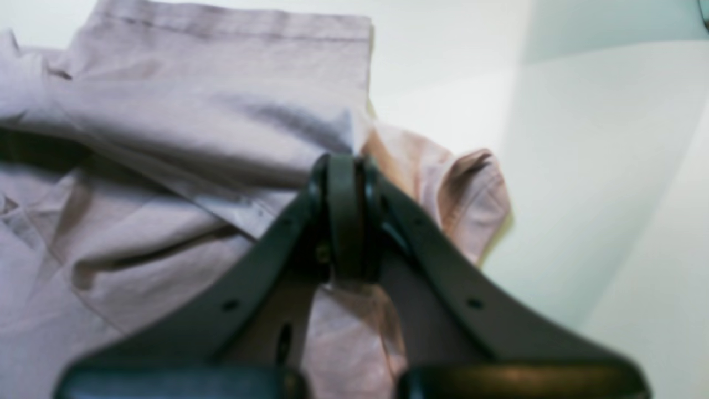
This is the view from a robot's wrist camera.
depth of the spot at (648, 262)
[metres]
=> 0.184 metres.
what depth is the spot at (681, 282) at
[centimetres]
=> 18.5 centimetres.
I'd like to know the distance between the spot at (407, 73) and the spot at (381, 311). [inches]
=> 5.4 inches.
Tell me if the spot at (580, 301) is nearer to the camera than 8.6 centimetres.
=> No.
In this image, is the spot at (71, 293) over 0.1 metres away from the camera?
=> Yes.
